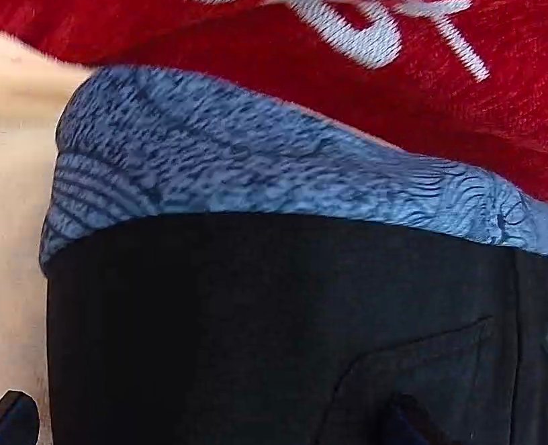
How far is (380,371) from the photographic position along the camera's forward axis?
111mm

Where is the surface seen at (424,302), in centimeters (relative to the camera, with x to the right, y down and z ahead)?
(4.9, 2.4, 12.6)

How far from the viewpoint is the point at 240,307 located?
0.325 feet

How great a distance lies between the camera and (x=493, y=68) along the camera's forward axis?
6.09 inches

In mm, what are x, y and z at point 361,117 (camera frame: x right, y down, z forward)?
(41, -49, 185)

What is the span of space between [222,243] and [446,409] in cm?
9.3

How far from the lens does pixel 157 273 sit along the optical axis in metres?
0.096

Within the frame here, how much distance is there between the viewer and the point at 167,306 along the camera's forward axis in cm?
9.3

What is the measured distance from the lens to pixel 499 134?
0.195 meters

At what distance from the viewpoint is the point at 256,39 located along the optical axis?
139 millimetres

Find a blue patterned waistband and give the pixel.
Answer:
[272,160]

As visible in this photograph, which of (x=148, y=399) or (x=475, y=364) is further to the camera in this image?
(x=475, y=364)

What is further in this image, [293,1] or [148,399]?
[293,1]

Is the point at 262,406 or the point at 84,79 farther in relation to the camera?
the point at 84,79

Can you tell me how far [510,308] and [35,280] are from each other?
179 mm

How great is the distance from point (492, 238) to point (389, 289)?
6.9 centimetres

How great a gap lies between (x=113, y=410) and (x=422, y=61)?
163 millimetres

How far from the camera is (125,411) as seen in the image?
0.084 meters
